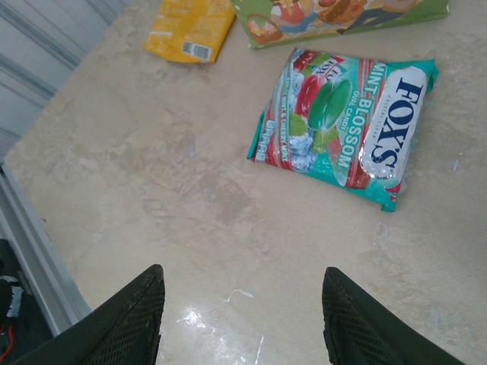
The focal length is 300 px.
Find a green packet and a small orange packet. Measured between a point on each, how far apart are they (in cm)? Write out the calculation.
Green packet: at (337, 125), depth ≈ 26.1 cm
Small orange packet: at (188, 32), depth ≈ 40.8 cm
Gap across the image ≈ 22.0 cm
Depth gap = 40.8 - 26.1 = 14.7 cm
Total distance = sqrt(gap across the image^2 + depth gap^2) = sqrt(22.0^2 + 14.7^2) = 26.5 cm
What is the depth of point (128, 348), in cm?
7.1
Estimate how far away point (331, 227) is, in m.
0.265
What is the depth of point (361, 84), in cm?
25.9
